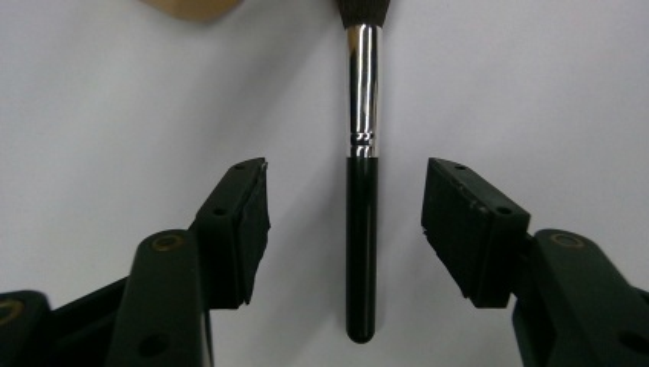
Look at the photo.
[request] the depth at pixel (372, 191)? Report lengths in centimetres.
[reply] It's 12.1 cm away.
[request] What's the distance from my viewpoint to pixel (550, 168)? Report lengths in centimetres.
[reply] Approximately 12.2 cm.
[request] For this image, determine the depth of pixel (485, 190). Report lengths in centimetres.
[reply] I'd say 8.1 cm.
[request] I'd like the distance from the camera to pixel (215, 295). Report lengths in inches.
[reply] About 3.0 in.
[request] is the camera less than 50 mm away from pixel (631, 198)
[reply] Nope.
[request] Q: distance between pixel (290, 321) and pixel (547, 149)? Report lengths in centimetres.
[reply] My estimate is 11.9 cm.
